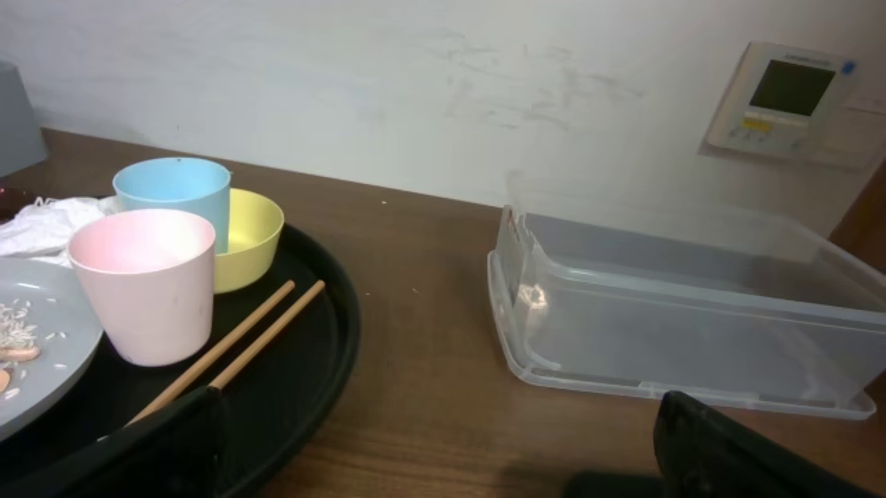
Prompt: Judging by the camera image, is 'the gripper is not to the left of the blue cup' true or false?
Response: true

Prompt: Pushing the tray at pixel (281, 394) from its left side in the image, would it travel toward the middle or the edge of the photo?
Response: the middle

Prompt: Which side edge of the image is the plate at pixel (42, 284) not close to, left or right?
Response: right

Prompt: With respect to the blue cup, does a rightward slide of the gripper in the camera image move it away from it or toward it?
Response: away from it

